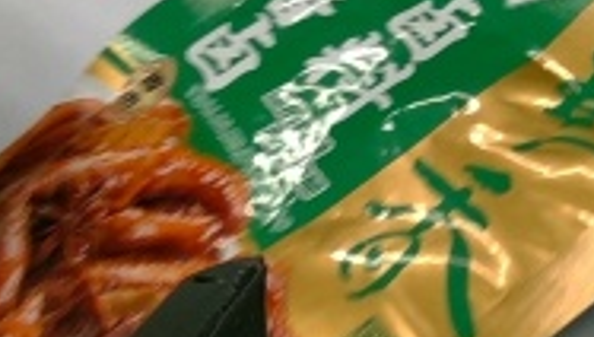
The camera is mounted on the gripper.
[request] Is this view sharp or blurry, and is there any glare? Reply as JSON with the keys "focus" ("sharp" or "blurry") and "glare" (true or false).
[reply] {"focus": "blurry", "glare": true}
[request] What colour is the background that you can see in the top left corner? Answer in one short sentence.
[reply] The background in the top left corner is a plain light grey.
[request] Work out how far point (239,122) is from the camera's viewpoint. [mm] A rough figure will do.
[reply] 193 mm
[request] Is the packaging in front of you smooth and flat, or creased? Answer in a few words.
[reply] Somewhat creased
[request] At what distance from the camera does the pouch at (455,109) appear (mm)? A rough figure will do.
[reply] 172 mm
